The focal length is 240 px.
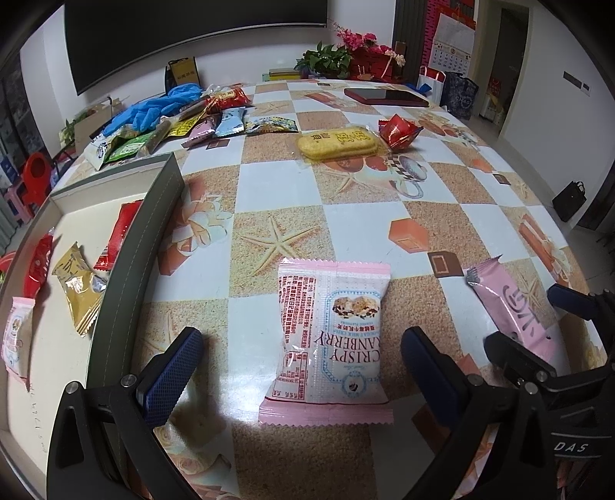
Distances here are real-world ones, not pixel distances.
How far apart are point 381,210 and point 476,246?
0.082 meters

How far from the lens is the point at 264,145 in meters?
0.216

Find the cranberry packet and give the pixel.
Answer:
(331, 339)

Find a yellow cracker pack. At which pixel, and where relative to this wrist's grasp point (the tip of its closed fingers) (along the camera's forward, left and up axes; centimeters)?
[338,144], offset (6.2, -3.3, 14.0)

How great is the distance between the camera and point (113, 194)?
0.564ft

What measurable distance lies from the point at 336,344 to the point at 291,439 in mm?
49

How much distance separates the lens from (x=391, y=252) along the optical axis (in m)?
0.141

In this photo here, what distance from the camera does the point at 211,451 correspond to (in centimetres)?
7.7

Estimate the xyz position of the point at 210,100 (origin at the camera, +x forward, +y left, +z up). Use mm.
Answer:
(275, 138, 243)

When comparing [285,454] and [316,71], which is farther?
[316,71]

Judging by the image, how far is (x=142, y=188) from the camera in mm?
174

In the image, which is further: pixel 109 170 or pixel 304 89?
pixel 304 89

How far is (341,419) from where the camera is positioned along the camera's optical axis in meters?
0.078

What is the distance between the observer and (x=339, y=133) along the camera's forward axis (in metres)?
0.203

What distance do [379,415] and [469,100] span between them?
1.854m

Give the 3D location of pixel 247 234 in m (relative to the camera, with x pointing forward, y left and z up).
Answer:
(0.149, 0.035, 0.018)

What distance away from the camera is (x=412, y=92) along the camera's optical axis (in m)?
0.392

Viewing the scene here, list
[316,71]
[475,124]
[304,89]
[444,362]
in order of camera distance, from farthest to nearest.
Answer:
1. [475,124]
2. [316,71]
3. [304,89]
4. [444,362]

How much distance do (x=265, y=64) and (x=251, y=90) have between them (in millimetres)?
1215
